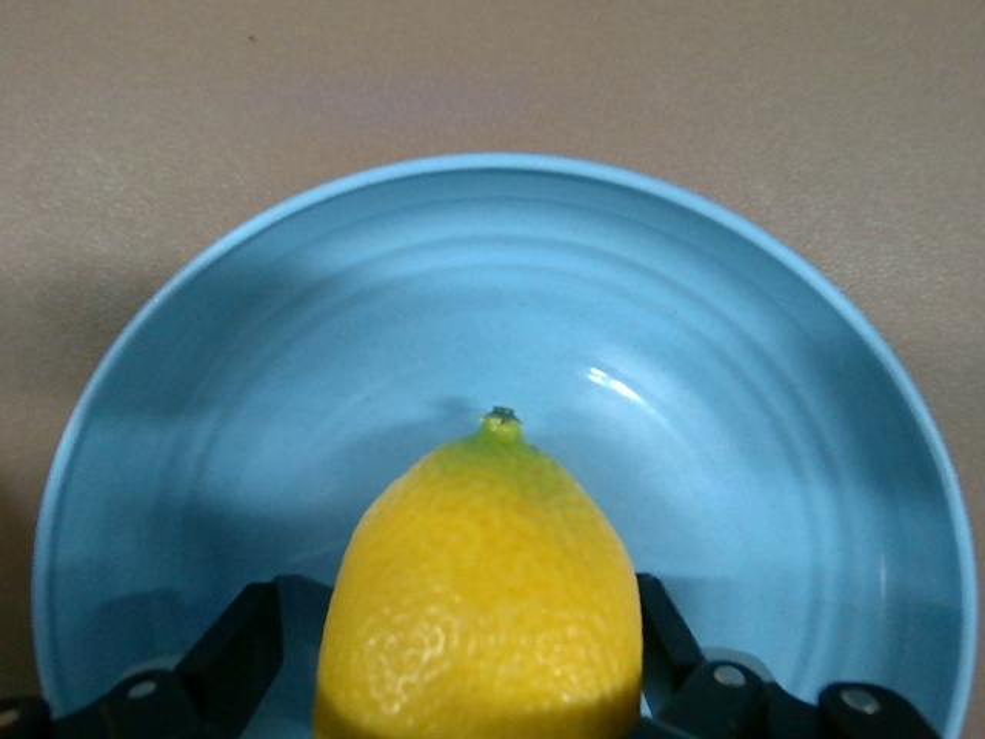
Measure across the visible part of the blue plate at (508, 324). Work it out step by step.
Real span ≈ 17.8 cm
Opposite edges: (68, 427), (946, 453)
Apparent span = √((946 - 68)² + (453 - 427)²) = 878 px
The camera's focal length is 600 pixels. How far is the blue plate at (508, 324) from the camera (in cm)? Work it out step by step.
Distance from the camera = focal length · real span / apparent span = 600 · 17.8 / 878 = 12.2 cm
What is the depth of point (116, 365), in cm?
12.0
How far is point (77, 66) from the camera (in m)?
0.139
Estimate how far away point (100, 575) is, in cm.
13.2
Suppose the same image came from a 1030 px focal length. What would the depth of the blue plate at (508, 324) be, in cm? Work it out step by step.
Distance from the camera = focal length · real span / apparent span = 1030 · 17.8 / 878 = 20.9 cm
